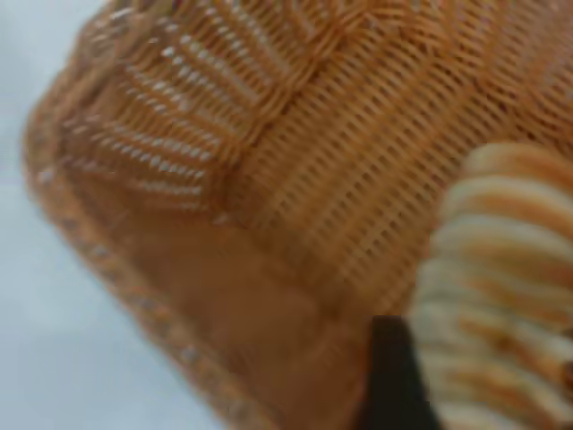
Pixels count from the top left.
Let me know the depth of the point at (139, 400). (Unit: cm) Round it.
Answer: Close to 28 centimetres.
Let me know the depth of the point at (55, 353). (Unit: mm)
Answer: Maybe 296 millimetres.
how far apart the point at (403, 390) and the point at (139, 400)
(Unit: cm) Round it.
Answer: Roughly 21 centimetres in a straight line.
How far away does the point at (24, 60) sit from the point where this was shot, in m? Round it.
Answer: Around 0.34 metres.
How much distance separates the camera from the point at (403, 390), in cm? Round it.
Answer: It's about 9 centimetres away.
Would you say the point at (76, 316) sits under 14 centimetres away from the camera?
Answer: Nope
